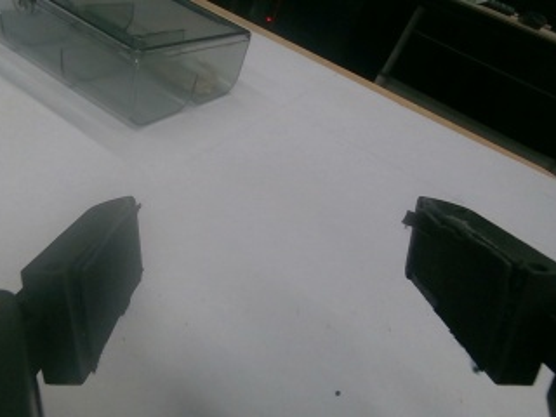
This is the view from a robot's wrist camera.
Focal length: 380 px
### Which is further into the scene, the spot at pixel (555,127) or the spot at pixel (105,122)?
The spot at pixel (555,127).

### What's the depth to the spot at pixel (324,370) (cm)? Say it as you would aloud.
Fifteen centimetres.

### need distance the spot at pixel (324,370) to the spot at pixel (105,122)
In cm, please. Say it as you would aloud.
Eighteen centimetres.

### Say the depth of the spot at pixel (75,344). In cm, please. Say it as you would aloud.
Six centimetres.

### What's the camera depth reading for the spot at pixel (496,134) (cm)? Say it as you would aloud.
One hundred fifty-six centimetres.

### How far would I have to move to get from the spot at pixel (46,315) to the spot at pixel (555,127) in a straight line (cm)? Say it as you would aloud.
One hundred seventy-eight centimetres.

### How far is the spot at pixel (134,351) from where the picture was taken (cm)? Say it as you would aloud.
Thirteen centimetres.

